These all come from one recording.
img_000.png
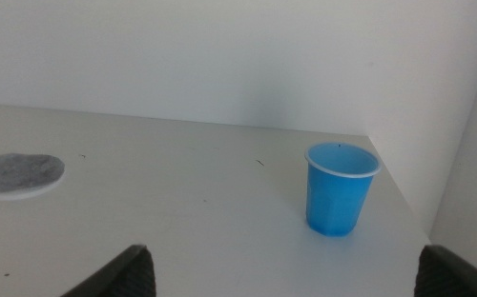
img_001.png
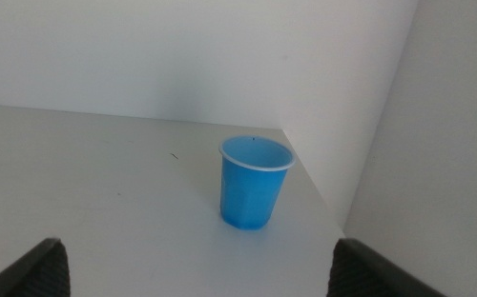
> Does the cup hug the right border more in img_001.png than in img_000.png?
no
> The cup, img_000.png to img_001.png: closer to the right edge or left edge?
left edge
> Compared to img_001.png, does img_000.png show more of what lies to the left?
yes
